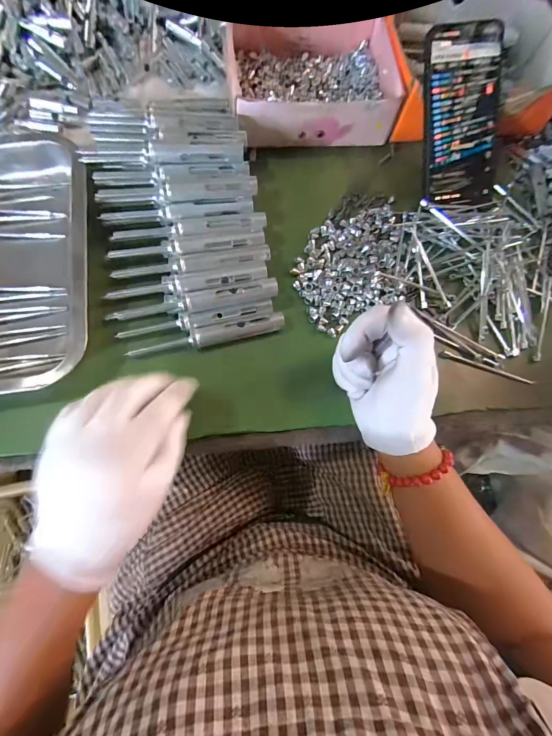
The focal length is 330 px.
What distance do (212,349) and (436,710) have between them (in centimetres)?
27.5

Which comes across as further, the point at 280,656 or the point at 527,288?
the point at 527,288

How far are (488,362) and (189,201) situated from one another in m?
0.329

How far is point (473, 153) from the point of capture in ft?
1.121

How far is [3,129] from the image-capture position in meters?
0.348

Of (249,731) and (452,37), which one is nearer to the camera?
(249,731)

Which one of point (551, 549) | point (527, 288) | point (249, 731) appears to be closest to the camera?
point (249, 731)

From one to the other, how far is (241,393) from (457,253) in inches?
10.33

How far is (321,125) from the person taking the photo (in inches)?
13.64

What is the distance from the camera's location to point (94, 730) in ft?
0.516

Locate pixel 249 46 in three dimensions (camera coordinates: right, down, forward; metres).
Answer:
(-0.030, -0.367, 0.374)

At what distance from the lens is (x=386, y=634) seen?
0.172 metres

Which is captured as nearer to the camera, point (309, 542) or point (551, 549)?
point (309, 542)

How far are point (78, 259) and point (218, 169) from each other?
153 mm

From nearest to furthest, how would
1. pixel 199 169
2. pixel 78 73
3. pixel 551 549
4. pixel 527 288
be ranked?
1. pixel 199 169
2. pixel 527 288
3. pixel 78 73
4. pixel 551 549

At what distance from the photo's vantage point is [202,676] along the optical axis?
0.163 m

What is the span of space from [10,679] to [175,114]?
47.9 cm

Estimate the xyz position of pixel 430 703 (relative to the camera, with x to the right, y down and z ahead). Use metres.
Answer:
(0.069, 0.150, 0.146)

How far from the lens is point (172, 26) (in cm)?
38.9

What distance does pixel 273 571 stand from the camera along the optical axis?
10.55 inches

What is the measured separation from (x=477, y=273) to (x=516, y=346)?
0.082m

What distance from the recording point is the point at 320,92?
0.380 meters

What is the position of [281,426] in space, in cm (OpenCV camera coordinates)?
(0.5, 5.6, 31.4)
